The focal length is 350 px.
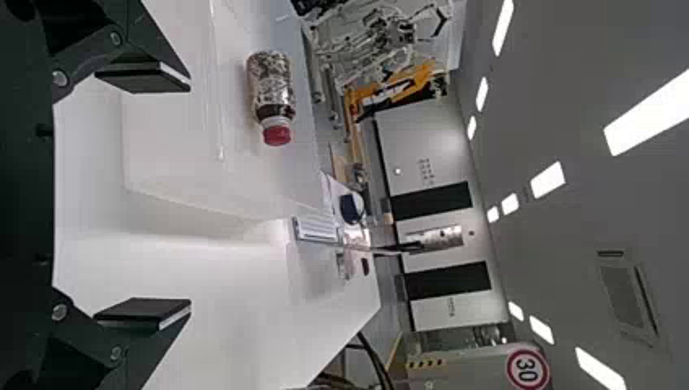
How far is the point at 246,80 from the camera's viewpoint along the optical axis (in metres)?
0.50

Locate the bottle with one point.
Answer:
(272, 93)

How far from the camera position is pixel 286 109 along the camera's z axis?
1.558ft
